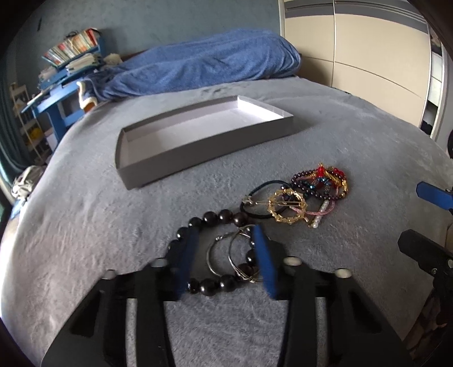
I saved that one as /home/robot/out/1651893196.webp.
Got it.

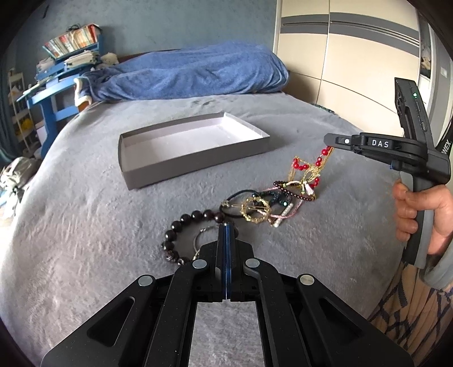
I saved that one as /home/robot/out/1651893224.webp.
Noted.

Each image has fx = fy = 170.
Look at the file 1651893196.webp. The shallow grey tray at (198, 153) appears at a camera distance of 228 mm.
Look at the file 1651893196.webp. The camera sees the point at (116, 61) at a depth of 1023 mm.
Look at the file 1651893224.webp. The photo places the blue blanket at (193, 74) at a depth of 868 mm.
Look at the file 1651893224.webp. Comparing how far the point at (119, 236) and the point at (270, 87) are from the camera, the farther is the point at (270, 87).
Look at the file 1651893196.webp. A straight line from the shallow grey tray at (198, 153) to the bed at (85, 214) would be 186 mm long.
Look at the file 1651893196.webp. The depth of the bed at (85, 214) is 182 mm.
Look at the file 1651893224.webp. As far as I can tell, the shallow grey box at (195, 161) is 285 mm from the camera.
